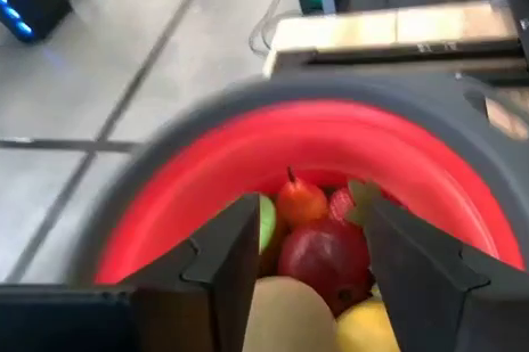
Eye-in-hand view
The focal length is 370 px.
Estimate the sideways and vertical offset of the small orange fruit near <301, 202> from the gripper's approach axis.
It's 0.1 centimeters left and 3.5 centimeters down.
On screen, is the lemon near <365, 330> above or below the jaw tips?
The lemon near <365, 330> appears below the jaw tips in the shot.
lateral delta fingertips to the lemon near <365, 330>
Just about 2.3 centimeters right.
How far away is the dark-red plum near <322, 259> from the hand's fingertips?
That's about 6.4 centimeters.
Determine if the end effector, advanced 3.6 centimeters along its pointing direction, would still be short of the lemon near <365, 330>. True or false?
false
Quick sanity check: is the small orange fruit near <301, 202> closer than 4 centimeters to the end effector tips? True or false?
false
